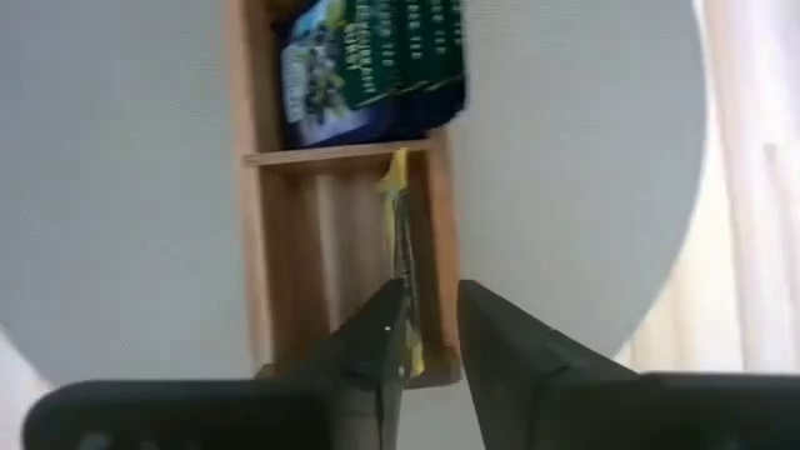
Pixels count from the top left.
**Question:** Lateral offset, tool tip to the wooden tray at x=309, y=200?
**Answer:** left: 5.1 centimetres

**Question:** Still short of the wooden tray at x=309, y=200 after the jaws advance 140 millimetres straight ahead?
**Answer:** nope

